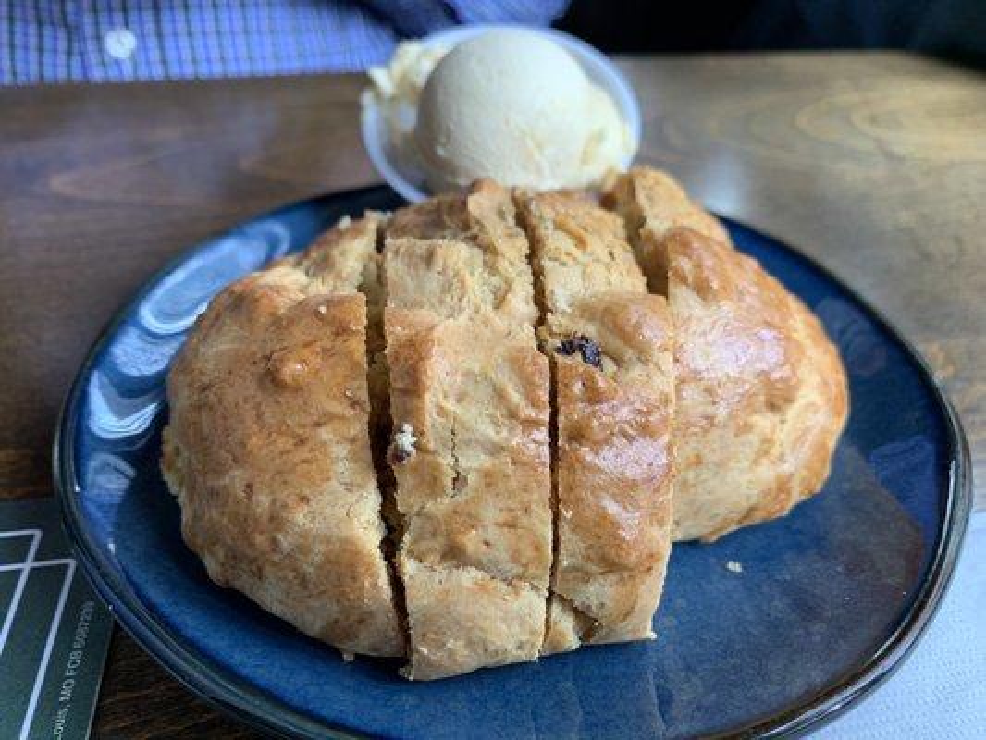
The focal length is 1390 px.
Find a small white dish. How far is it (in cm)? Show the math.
Pixel: (450, 39)
Edge pixels: (365, 147), (616, 69)
Apparent size = sqrt((616 - 365)^2 + (147 - 69)^2) = 263 px
True size ≈ 7.5 cm
Distance = focal length * true size / apparent size = 1390 * 7.5 / 263 = 39.6 cm
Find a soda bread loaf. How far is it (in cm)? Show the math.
Pixel: (494, 420)
Edge pixels: (172, 487), (833, 348)
Apparent size = sqrt((833 - 172)^2 + (487 - 348)^2) = 675 px
True size ≈ 12.4 cm
Distance = focal length * true size / apparent size = 1390 * 12.4 / 675 = 25.5 cm
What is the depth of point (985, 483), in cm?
31.7
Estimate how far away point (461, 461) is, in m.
0.248
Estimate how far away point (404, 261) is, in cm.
27.3
